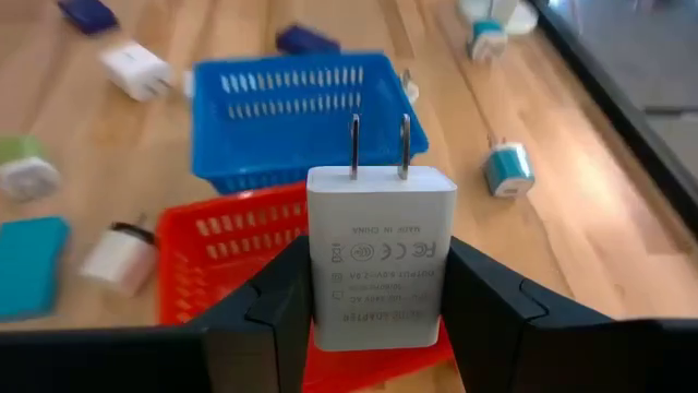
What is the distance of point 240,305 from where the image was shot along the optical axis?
0.07 meters

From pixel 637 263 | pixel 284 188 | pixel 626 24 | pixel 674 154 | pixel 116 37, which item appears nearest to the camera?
pixel 284 188

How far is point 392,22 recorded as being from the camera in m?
0.43

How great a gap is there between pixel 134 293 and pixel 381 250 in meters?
0.20

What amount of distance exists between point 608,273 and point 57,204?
0.41m

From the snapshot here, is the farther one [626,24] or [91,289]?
[626,24]

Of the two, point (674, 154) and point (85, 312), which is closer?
point (85, 312)

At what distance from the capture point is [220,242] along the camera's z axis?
8.80 inches

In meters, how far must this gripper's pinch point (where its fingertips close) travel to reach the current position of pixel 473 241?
0.18

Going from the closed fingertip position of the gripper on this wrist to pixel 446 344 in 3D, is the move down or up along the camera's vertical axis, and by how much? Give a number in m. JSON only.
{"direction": "down", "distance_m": 0.055}

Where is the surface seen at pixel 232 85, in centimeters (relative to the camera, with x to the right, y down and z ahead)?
(-9.1, -8.6, 28.4)

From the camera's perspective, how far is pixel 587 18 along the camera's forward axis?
7.501ft

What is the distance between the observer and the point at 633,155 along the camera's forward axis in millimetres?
342

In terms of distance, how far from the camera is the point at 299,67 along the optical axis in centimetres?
28.9

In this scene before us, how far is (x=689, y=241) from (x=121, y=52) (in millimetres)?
513

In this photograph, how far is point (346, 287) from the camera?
0.302 feet

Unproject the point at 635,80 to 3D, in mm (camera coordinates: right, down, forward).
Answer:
(1584, -619, 1926)

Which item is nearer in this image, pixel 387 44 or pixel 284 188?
pixel 284 188

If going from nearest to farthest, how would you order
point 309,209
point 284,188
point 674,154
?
point 309,209 → point 284,188 → point 674,154

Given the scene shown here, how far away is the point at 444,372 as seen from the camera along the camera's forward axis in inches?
8.38

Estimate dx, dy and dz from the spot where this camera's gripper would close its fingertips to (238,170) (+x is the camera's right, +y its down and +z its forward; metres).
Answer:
(-0.076, -0.032, 0.104)

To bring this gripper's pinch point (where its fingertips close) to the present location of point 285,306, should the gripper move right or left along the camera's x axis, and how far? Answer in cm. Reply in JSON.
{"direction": "left", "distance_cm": 2.2}

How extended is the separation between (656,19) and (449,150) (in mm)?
3057

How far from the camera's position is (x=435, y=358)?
17.1cm

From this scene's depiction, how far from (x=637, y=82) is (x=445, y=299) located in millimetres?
2478

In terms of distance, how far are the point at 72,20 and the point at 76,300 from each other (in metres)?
0.31

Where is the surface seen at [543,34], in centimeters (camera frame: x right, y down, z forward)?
(25.4, -20.5, 45.4)
